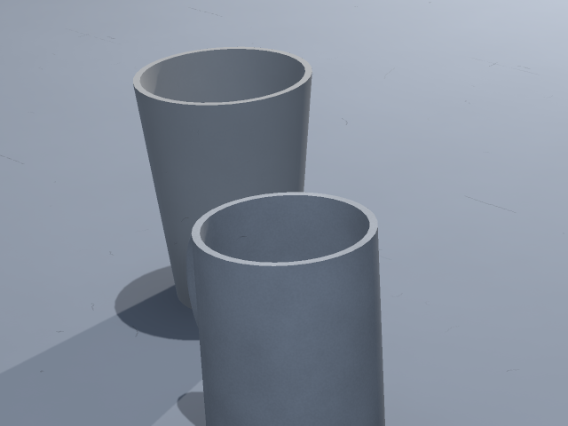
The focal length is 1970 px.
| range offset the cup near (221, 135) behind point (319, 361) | 12 cm |
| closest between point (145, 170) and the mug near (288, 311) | the mug near (288, 311) |
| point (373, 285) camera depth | 71 cm |
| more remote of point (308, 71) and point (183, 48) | point (183, 48) |
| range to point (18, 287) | 91 cm |
